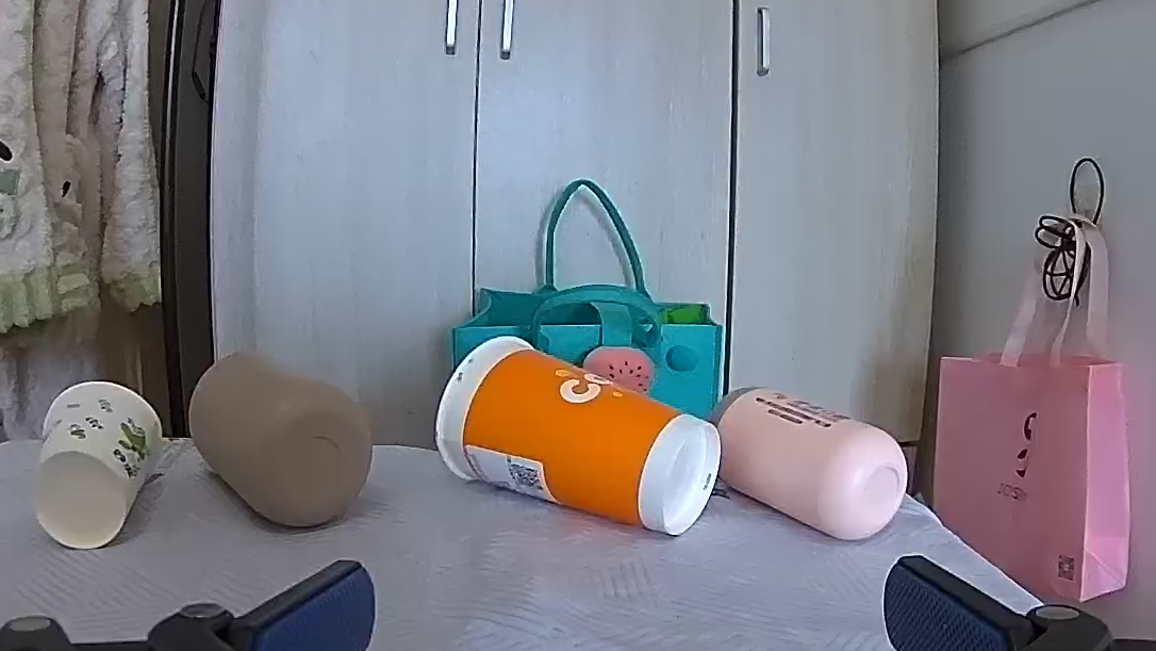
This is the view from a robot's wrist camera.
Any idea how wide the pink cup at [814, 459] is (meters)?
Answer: Roughly 0.06 m.
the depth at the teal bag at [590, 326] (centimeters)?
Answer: The depth is 87 cm.
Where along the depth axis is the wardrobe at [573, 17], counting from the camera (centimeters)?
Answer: It's about 95 cm away.
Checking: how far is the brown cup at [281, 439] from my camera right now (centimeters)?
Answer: It's 34 cm away.
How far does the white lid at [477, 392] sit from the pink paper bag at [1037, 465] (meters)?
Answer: Around 0.68 m.
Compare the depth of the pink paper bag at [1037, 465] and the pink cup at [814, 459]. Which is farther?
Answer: The pink paper bag sits farther back.
